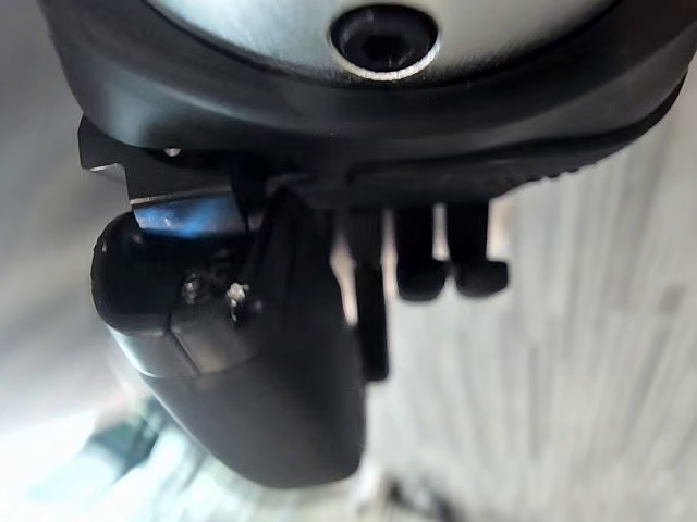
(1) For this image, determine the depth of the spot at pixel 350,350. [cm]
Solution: The spot at pixel 350,350 sits about 7.7 cm away.
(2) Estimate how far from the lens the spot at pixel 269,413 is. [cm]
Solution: Roughly 6.0 cm.
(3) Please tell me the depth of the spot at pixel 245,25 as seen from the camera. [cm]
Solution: Roughly 4.1 cm.
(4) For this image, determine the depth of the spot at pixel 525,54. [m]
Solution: It's roughly 0.048 m from the lens.
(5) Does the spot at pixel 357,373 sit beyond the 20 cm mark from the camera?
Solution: no
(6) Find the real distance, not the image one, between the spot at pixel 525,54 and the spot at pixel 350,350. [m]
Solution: Looks like 0.064 m.
